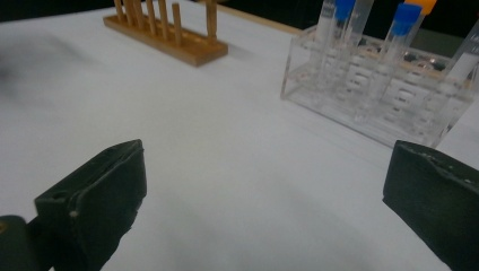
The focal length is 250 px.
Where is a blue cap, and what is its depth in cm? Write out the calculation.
Position in the image: (408, 11)
Edge pixels: (394, 15), (413, 22)
Span in pixels = sqrt((413 - 394)^2 + (22 - 15)^2) = 20 px
Real span ≈ 1.5 cm
Distance from the camera = focal length * real span / span in pixels = 250 * 1.5 / 20 = 18.8 cm
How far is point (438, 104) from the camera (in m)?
0.196
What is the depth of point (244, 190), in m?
0.189
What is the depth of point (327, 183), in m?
0.199
